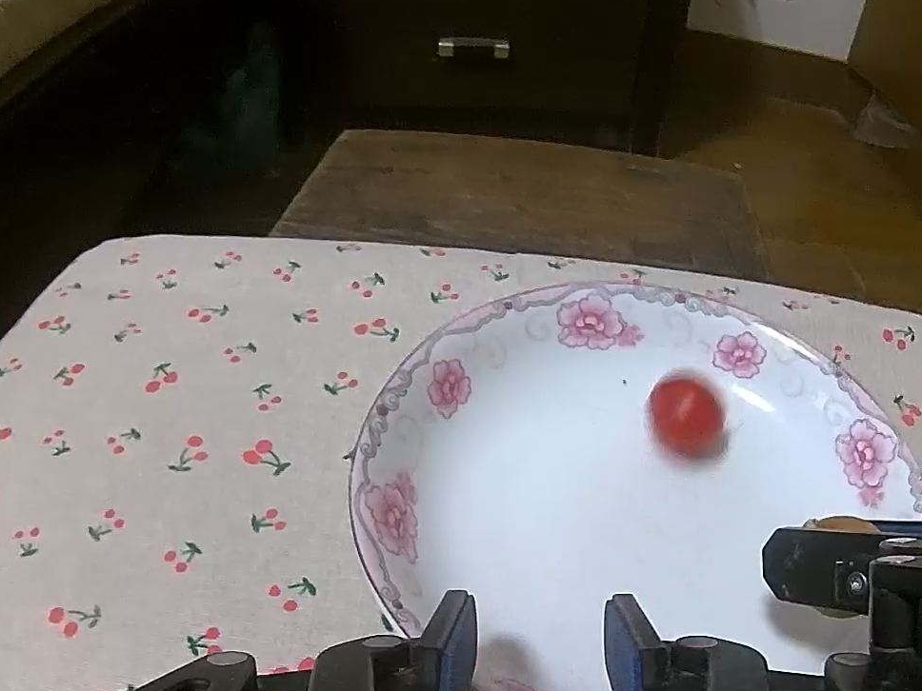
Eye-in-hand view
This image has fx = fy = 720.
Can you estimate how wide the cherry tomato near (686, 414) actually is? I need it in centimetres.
2.9cm
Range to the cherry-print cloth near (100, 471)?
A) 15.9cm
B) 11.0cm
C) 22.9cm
C) 22.9cm
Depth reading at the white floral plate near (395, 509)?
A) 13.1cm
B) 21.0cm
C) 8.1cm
B) 21.0cm
